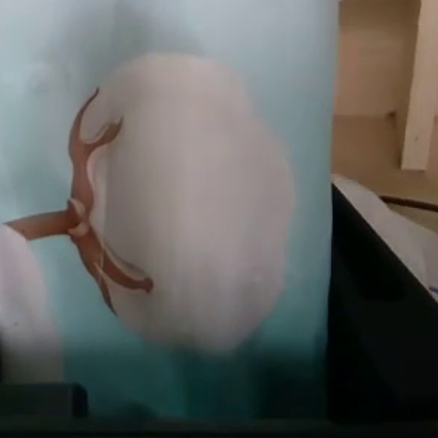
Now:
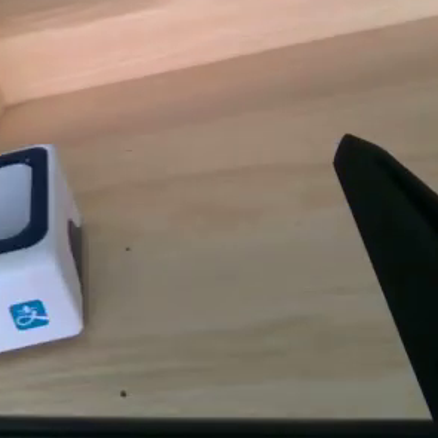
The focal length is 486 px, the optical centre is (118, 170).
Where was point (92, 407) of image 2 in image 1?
out of view
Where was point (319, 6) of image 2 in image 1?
out of view
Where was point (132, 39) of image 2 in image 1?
out of view
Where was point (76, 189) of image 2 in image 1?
out of view
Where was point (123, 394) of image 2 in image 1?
out of view
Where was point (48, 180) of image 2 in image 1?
out of view
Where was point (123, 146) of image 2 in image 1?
out of view
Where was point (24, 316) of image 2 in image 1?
out of view
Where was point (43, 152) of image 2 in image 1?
out of view
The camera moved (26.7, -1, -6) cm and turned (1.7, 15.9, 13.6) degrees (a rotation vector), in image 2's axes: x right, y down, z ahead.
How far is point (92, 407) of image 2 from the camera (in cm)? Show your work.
Match in image 1: out of view, so can't triangulate
Depth ≈ 23.1 cm
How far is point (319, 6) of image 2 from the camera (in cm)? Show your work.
Match in image 1: out of view, so can't triangulate
Depth ≈ 51.9 cm
